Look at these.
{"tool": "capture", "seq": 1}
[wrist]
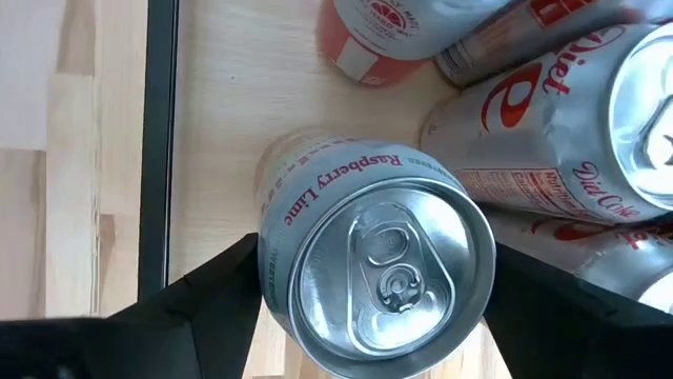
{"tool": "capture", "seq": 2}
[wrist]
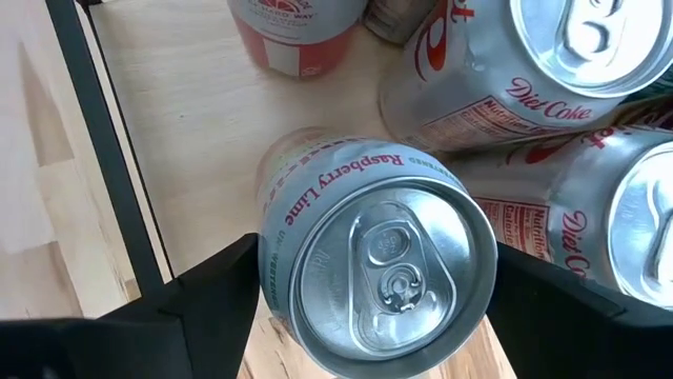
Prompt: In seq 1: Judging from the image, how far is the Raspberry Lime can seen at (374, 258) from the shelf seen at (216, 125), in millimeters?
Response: Estimated: 144 millimeters.

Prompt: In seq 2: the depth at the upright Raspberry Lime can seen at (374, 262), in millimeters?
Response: Its depth is about 83 millimeters.

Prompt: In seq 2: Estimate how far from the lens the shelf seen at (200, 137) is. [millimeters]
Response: Close to 193 millimeters.

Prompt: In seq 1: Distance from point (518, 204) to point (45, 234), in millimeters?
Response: Estimated: 381 millimeters.

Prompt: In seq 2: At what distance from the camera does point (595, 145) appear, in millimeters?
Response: Around 104 millimeters.

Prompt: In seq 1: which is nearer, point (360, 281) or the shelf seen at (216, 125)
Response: Point (360, 281) is nearer the lens.

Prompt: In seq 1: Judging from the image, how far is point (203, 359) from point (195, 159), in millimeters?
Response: It's about 145 millimeters.

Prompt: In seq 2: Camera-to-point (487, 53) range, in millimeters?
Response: Roughly 97 millimeters from the viewpoint.

